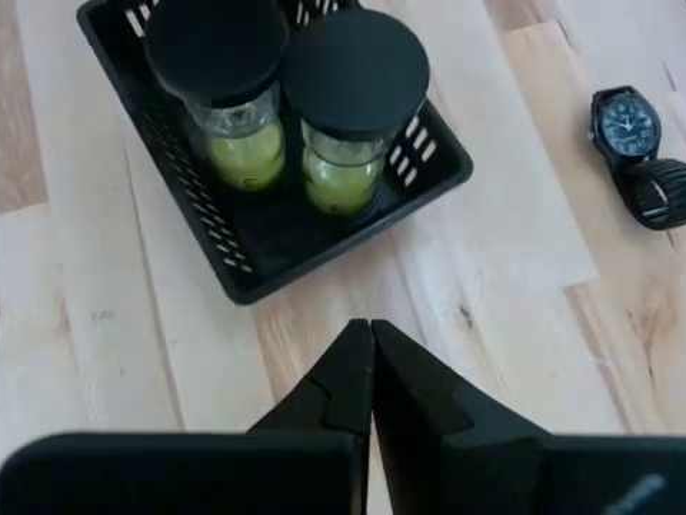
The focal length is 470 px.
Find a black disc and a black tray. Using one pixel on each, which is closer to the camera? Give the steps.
Black disc: pixel (356, 73), depth ≈ 15.3 cm
Black tray: pixel (266, 238), depth ≈ 23.6 cm
Depths: 15.3 < 23.6
Closer to the camera: black disc
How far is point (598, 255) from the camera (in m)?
0.240
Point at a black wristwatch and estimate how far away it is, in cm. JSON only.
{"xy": [660, 185], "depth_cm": 22.2}
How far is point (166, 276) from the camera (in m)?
0.233
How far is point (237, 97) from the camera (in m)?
0.155
